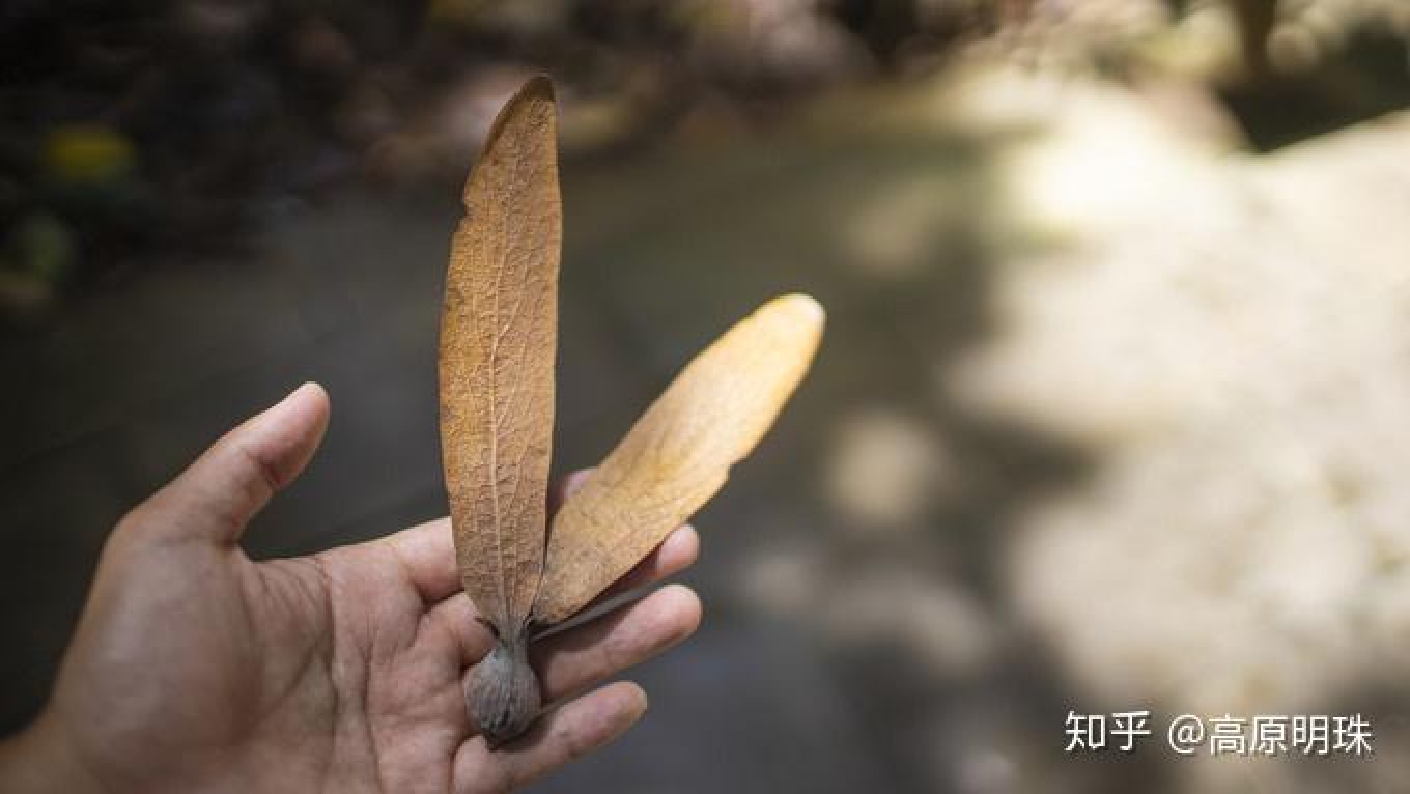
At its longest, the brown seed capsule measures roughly 2.8 centimeters.
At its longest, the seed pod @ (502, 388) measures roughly 16.9 centimeters.
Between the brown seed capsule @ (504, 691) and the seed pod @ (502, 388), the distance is 7.7 centimeters.
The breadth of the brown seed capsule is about 1.8 centimeters.
